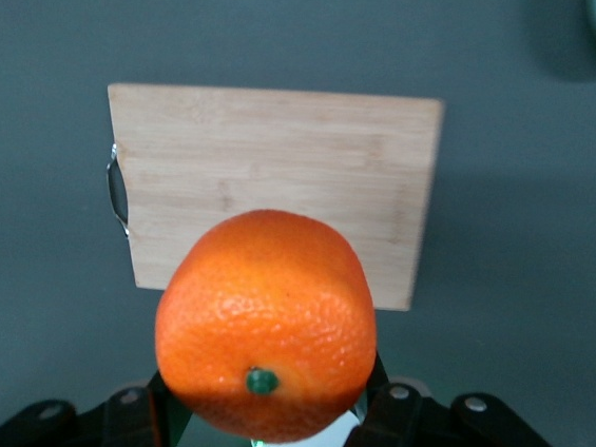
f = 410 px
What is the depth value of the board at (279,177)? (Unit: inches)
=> Around 16.9 inches.
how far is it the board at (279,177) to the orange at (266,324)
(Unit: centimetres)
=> ~33.3 centimetres
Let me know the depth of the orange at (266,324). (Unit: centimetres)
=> 10.5 centimetres.
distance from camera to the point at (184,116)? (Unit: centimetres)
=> The point at (184,116) sits about 41.5 centimetres away.
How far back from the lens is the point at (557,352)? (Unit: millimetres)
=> It's roughly 495 millimetres from the lens.
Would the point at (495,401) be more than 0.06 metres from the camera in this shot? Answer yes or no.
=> Yes
